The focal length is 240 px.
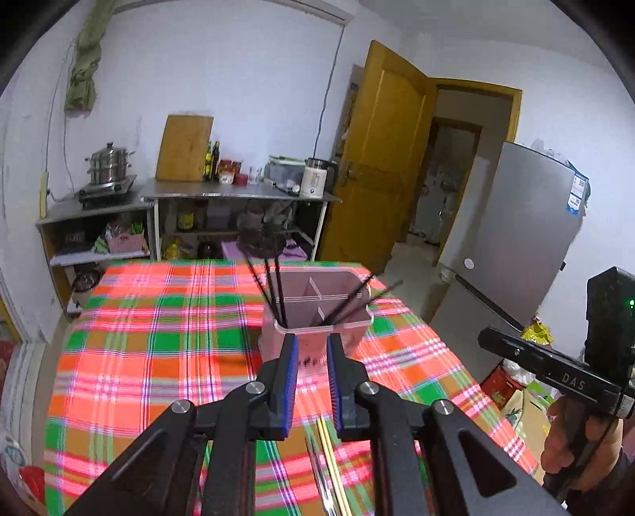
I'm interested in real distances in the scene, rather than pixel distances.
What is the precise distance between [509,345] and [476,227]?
9.763 feet

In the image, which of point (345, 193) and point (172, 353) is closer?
point (172, 353)

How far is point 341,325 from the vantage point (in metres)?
0.325

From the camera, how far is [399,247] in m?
3.276

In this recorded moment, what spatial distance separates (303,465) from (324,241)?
63.69 inches

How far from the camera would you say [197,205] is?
1.404m

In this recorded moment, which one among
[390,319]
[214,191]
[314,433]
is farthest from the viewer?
[214,191]

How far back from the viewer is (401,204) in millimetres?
2007

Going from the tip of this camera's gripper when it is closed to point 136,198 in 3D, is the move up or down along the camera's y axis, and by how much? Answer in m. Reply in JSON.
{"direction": "up", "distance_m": 0.447}

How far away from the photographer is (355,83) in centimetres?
150.8

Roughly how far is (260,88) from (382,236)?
157.7 centimetres

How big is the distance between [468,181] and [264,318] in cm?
309.6

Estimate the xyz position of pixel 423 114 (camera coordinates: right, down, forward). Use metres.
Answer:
(0.920, -1.377, 1.574)

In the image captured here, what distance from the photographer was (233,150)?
4.696ft

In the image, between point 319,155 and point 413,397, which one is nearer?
point 413,397

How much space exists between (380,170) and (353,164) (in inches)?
10.86

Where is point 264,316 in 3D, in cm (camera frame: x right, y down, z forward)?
(-7.5, 5.8, 36.1)

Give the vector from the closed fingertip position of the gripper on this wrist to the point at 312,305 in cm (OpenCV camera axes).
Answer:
(-0.3, 0.5, 21.6)

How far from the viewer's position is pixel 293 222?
1.860 metres

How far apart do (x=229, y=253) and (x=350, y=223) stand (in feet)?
2.995

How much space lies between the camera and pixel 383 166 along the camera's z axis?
5.511ft

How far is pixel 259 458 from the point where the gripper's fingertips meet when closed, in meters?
0.222

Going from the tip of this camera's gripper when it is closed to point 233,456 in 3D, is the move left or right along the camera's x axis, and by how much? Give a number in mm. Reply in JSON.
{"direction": "left", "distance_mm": 21}

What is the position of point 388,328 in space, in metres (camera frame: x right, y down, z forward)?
(0.158, 0.110, 0.501)

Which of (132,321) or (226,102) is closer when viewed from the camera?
(132,321)

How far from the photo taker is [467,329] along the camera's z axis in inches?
42.66

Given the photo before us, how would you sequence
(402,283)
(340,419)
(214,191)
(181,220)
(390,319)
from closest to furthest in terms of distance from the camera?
(340,419)
(390,319)
(214,191)
(181,220)
(402,283)
